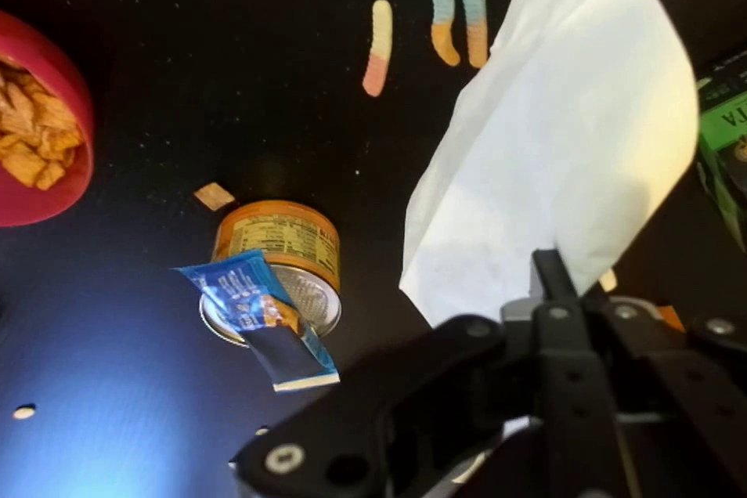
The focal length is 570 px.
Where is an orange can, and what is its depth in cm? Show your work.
Location: (279, 226)
Edges: (231, 212), (339, 288)
Size in the image = √((339 − 231)² + (288 − 212)²) = 132 px
Real size ≈ 8.8 cm
Depth = focal length × real size ÷ size in the image = 570 × 8.8 ÷ 132 = 38.0 cm
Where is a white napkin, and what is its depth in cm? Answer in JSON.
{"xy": [564, 152], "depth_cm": 16.2}
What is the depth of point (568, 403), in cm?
9.0
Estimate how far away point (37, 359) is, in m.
0.466
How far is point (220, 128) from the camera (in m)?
0.343
